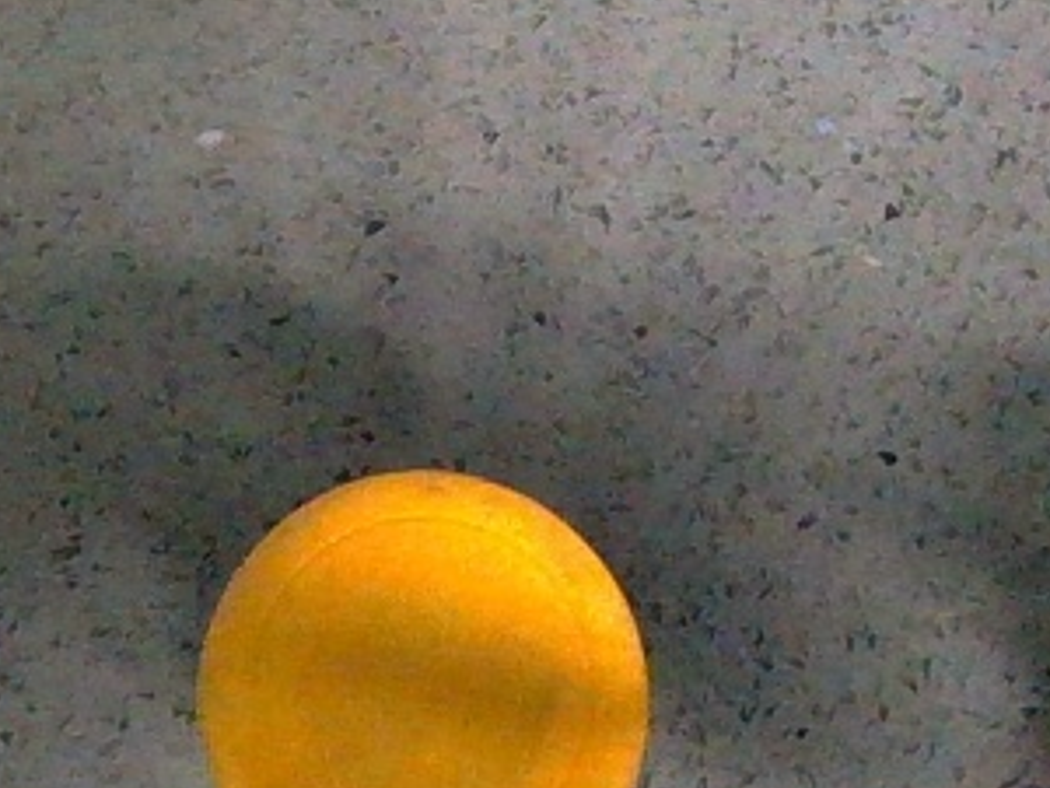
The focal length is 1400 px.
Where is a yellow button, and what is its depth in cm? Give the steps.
Location: (421, 698)
Edge pixels: (197, 702), (649, 702)
Size in the image = 649 − 197 = 452 px
Actual size ≈ 3.7 cm
Depth = focal length × actual size ÷ size in the image = 1400 × 3.7 ÷ 452 = 11.5 cm
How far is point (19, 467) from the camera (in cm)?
20.3
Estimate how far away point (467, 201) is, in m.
0.22
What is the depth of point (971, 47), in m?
0.23
